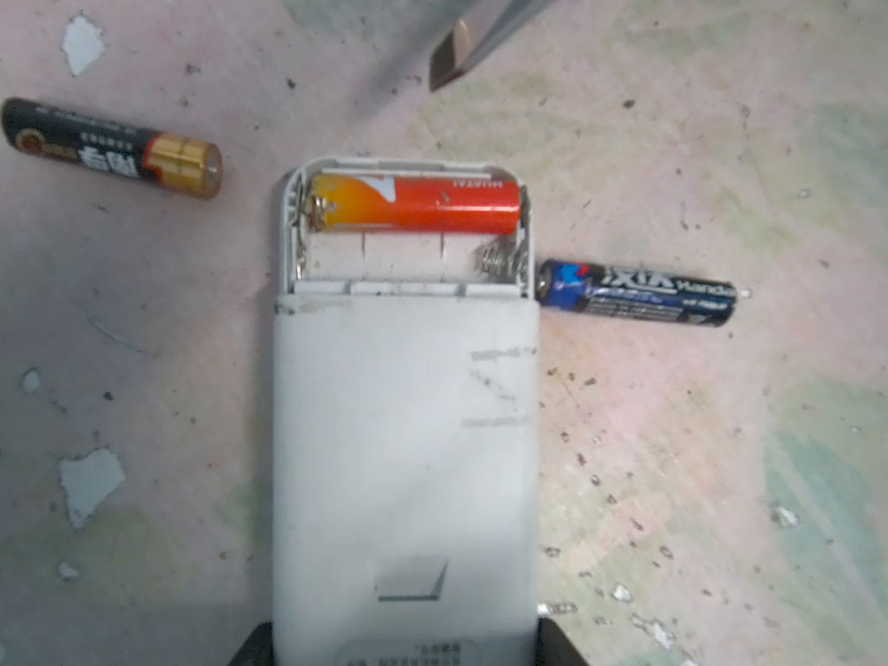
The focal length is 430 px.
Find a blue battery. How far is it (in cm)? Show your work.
Location: (587, 288)
Opposite edges: (536, 282), (734, 304)
Size in the image = sqrt((734 - 536)^2 + (304 - 282)^2) = 199 px
Physical size ≈ 4.6 cm
Distance from the camera = focal length * physical size / size in the image = 430 * 4.6 / 199 = 9.9 cm
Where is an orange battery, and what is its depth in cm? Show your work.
Location: (351, 202)
Opposite edges: (307, 201), (520, 207)
Size in the image = sqrt((520 - 307)^2 + (207 - 201)^2) = 213 px
Physical size ≈ 4.7 cm
Distance from the camera = focal length * physical size / size in the image = 430 * 4.7 / 213 = 9.5 cm
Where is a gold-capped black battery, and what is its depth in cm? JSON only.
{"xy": [176, 162], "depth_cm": 9.1}
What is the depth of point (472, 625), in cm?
8.7
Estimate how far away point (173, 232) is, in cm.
9.9
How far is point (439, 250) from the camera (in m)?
0.098
